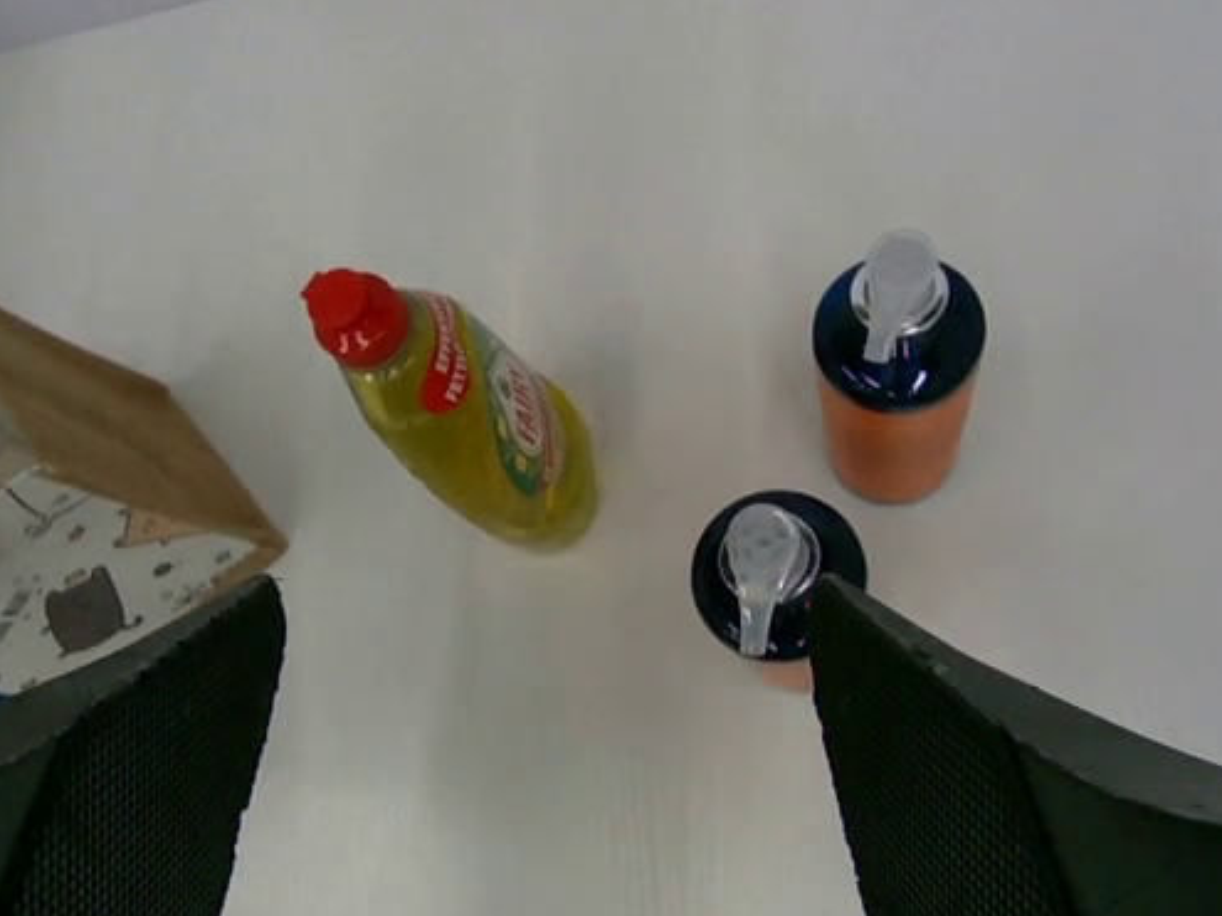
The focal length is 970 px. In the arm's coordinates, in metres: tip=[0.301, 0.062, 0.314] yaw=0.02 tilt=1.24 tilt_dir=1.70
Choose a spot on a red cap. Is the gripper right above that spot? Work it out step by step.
Red cap: pixel (359, 314)
Where the gripper would land: (754, 734)
Gap right in the picture ≈ -0.092 m
Gap up in the picture ≈ 0.112 m
Picture right, in the arm's axes = (cos(yaw), sin(yaw)) = (cos(0.02), sin(0.02)) = (1.000, 0.020)
Picture up, in the arm's axes = (-sin(yaw), cos(yaw)) = (-0.020, 1.000)
Move = gap right × picture right + gap up × picture up = -0.092 × (1.000, 0.020) + 0.112 × (-0.020, 1.000) = (-0.094, 0.110) m
Target = tip + move = (0.301, 0.062) + (-0.094, 0.110) = (0.207, 0.172) m
Length of the move = √((-0.094)² + 0.110²) = 0.145 m
Lined up (within 0.02 m)? 0.145 ≥ 0.02, so no
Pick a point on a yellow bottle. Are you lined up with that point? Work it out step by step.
Yellow bottle: pixel (470, 418)
Where the gripper would land: (754, 734)
Gap right in the picture ≈ -0.078 m
Gap up in the picture ≈ 0.100 m
Picture right, in the arm's axes = (cos(yaw), sin(yaw)) = (cos(0.02), sin(0.02)) = (1.000, 0.020)
Picture up, in the arm's axes = (-sin(yaw), cos(yaw)) = (-0.020, 1.000)
Move = gap right × picture right + gap up × picture up = -0.078 × (1.000, 0.020) + 0.100 × (-0.020, 1.000) = (-0.080, 0.098) m
Target = tip + move = (0.301, 0.062) + (-0.080, 0.098) = (0.221, 0.160) m
Length of the move = √((-0.080)² + 0.098²) = 0.127 m
Lined up (within 0.02 m)? 0.127 ≥ 0.02, so no
